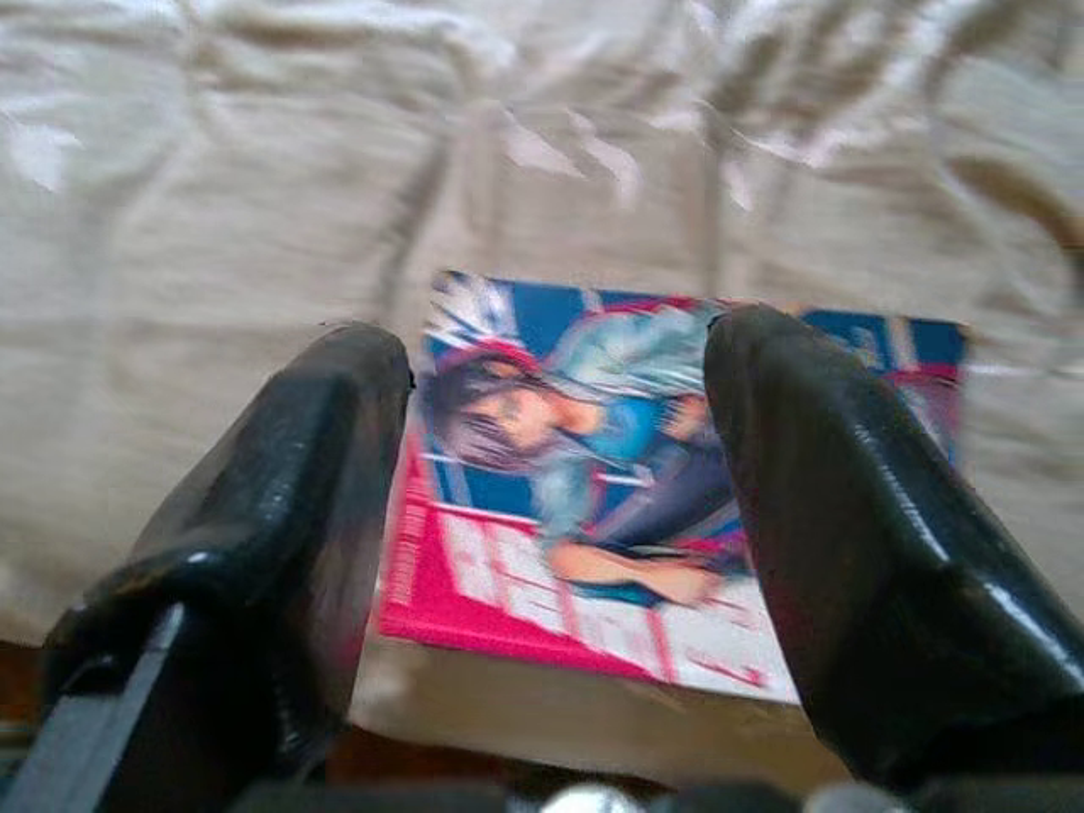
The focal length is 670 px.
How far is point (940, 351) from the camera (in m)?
0.25
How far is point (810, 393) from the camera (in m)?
0.07
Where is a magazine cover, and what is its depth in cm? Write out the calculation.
Position in the image: (566, 524)
Endpoints: (585, 668), (635, 293)
Apparent span = √((635 − 585)² + (668 − 293)²) = 378 px
Actual span ≈ 14.3 cm
Distance = focal length × actual span / apparent span = 670 × 14.3 / 378 = 25.3 cm
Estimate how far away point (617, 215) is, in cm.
28.5
